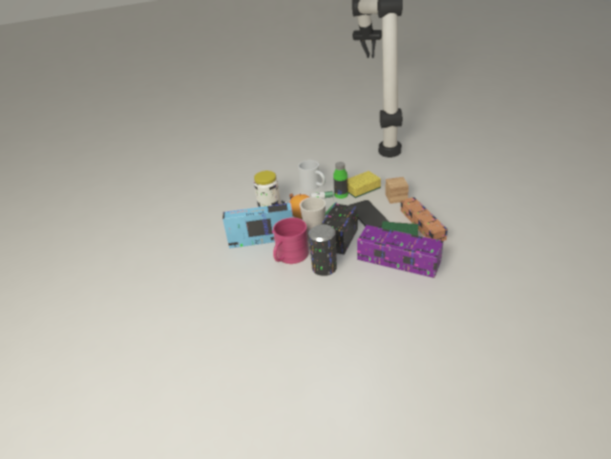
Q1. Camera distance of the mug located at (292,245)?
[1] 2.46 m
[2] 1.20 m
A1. 2

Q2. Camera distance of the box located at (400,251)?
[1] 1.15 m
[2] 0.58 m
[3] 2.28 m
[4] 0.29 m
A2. 1

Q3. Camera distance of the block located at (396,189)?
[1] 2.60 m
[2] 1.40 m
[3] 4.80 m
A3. 2

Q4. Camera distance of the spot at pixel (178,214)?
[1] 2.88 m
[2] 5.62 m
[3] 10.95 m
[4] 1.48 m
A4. 4

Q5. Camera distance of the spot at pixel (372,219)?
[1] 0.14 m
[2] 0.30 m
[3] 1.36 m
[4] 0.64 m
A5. 3

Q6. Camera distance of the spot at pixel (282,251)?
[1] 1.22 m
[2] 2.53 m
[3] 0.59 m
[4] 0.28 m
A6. 1

